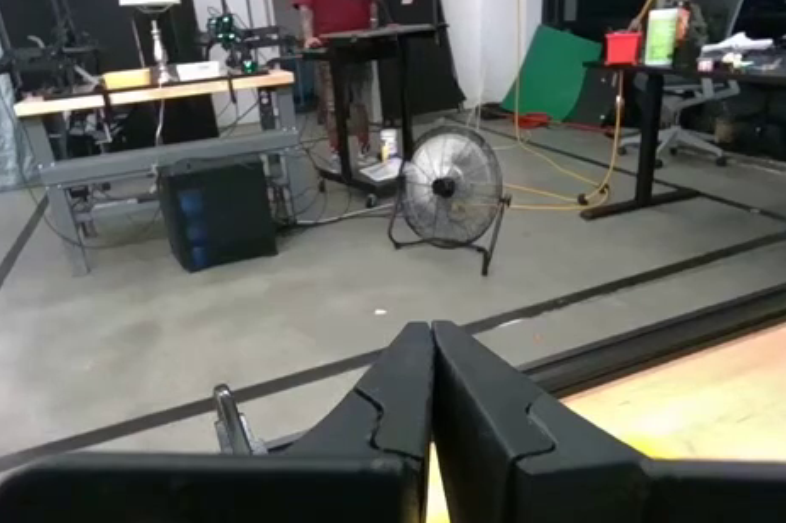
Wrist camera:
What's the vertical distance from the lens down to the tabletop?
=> It's 9.8 inches up.
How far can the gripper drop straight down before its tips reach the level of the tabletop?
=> I'd estimate 7.1 inches.
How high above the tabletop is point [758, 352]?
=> It's 0.0 inches up.
